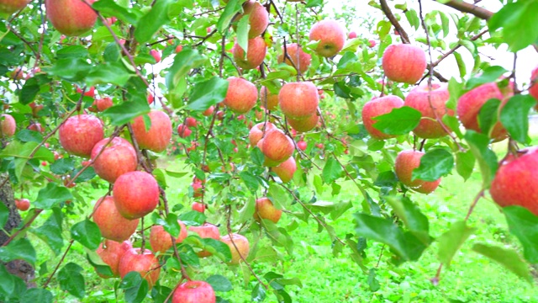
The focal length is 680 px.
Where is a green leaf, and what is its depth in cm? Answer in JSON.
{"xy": [505, 259], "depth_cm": 83.7}
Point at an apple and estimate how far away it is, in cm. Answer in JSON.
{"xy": [477, 103], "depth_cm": 97.8}
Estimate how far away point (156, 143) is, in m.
1.27
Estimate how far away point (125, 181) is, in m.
1.17
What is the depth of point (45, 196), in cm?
115.4
